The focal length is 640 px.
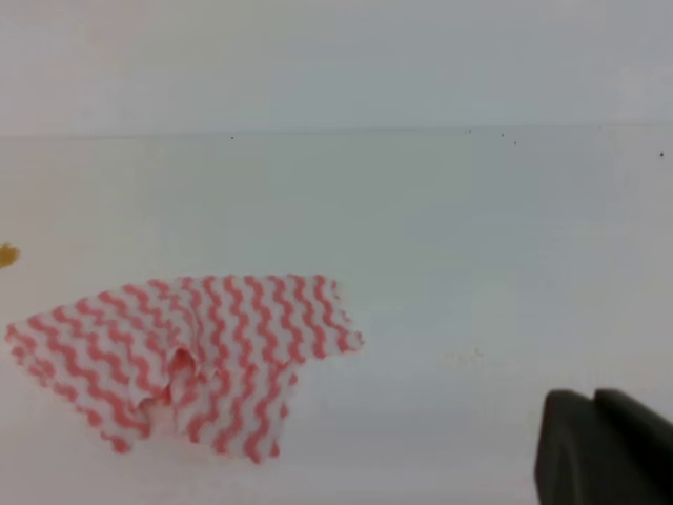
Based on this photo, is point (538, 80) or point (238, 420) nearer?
point (238, 420)

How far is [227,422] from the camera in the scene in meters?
0.321

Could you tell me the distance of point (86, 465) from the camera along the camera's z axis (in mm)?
309

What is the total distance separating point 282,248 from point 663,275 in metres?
0.251

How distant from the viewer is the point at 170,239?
1.485 feet

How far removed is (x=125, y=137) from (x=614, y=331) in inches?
17.06

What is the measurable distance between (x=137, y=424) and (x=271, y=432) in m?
0.067

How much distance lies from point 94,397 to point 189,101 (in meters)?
0.324

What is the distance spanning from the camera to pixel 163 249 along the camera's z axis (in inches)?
17.46

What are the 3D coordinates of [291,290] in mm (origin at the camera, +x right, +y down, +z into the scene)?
(-21, 12, 400)

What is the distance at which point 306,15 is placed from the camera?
536mm

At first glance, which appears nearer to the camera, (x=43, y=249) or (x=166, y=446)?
(x=166, y=446)

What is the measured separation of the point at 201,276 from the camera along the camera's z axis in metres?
0.420

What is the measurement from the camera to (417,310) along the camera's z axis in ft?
1.283

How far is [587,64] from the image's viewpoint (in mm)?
557

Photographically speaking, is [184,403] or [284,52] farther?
[284,52]

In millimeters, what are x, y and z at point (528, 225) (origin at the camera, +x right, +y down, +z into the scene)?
(146, -33, 461)

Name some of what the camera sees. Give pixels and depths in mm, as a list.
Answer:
- slightly rumpled rag (190, 352): 344 mm
